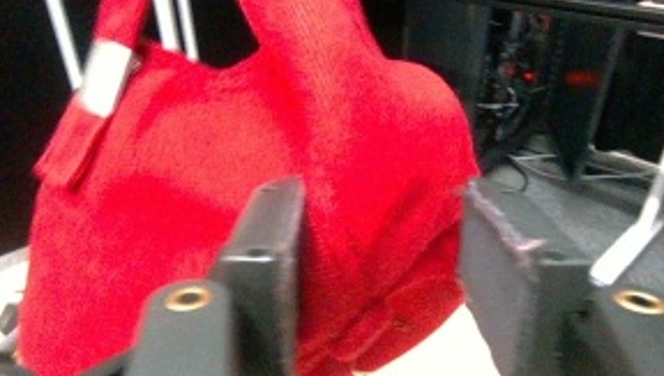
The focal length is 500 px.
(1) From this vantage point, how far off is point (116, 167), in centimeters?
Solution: 15.0 cm
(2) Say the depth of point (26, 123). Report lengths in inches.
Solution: 44.1 in
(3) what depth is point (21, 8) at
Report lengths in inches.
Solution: 41.0 in
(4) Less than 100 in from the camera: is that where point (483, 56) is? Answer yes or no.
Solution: yes
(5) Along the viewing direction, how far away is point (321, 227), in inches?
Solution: 3.8 in
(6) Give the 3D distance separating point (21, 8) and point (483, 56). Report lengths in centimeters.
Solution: 124.5 cm
